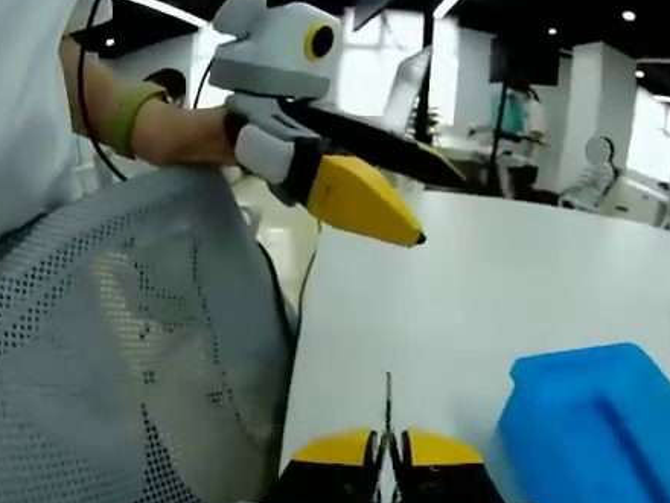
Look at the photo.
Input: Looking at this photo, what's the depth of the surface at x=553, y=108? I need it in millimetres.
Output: about 3405 millimetres
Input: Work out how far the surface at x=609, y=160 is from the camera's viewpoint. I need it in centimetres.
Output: about 151.6 centimetres
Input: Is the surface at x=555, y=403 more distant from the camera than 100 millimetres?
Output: yes
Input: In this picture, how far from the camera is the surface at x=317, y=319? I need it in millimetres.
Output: about 279 millimetres
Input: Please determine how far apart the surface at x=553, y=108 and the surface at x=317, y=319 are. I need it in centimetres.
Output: about 479.7 centimetres
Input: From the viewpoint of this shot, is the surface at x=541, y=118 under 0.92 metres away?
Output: no
